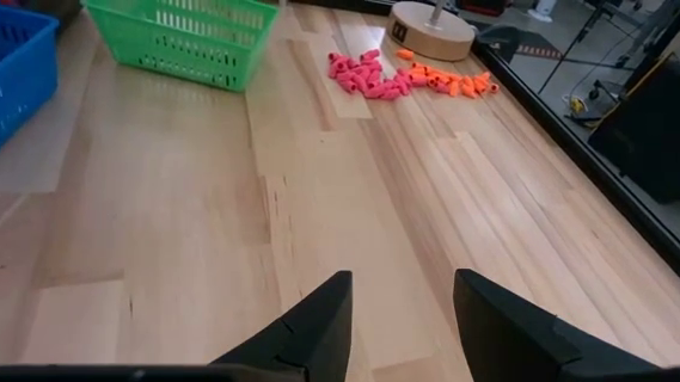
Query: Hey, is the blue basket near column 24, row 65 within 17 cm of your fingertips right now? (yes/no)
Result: No
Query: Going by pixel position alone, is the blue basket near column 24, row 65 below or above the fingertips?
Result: Above
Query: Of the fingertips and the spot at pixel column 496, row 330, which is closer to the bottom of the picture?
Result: The spot at pixel column 496, row 330
